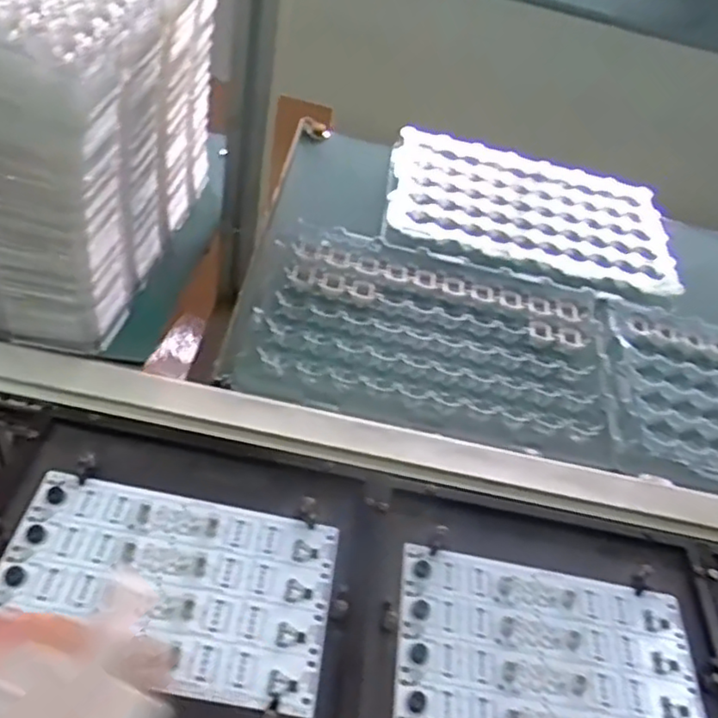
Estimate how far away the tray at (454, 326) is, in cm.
64.5
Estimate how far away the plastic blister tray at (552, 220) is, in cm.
80.9
